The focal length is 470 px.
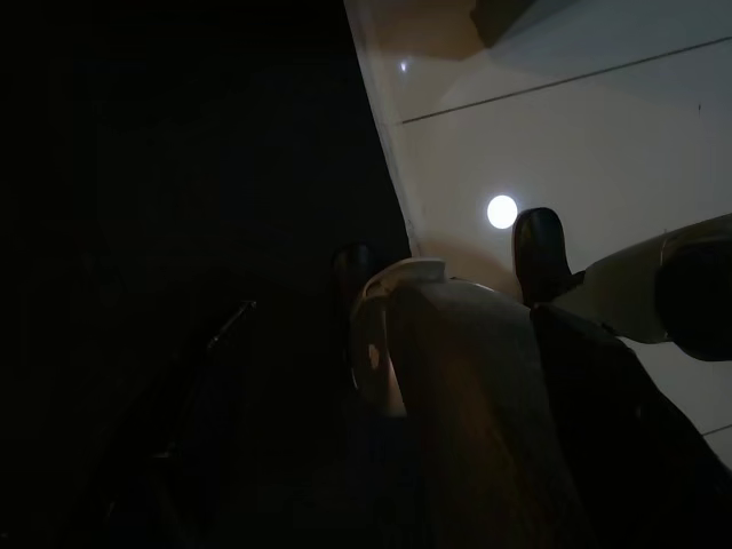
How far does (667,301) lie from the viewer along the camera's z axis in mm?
336

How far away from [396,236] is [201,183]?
25.2cm

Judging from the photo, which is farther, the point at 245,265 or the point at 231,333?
the point at 245,265

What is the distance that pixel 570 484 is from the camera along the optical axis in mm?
96

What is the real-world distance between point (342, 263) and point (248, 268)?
0.385ft

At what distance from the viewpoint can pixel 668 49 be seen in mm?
671

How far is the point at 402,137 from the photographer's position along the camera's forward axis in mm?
611

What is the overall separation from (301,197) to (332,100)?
0.128m

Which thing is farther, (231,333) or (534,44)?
(534,44)

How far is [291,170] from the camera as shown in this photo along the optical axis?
582 millimetres

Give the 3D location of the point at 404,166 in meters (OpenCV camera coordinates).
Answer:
(0.045, -0.138, 0.614)

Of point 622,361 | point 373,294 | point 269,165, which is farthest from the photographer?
point 269,165

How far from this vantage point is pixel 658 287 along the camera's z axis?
34.6 centimetres

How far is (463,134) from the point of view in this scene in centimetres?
62.3

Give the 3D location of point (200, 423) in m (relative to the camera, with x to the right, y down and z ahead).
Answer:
(-0.028, 0.025, 0.076)

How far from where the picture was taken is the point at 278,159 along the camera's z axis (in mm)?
578

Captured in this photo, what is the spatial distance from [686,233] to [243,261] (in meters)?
0.460

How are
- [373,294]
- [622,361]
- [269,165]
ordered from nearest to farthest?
[622,361], [373,294], [269,165]

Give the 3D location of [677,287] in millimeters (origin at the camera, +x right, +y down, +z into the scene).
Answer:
(218, 12, 328)

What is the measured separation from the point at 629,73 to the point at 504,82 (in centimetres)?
19.6

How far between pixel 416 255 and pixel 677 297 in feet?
1.119

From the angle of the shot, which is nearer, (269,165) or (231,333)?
(231,333)

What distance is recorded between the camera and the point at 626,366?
8.2 centimetres
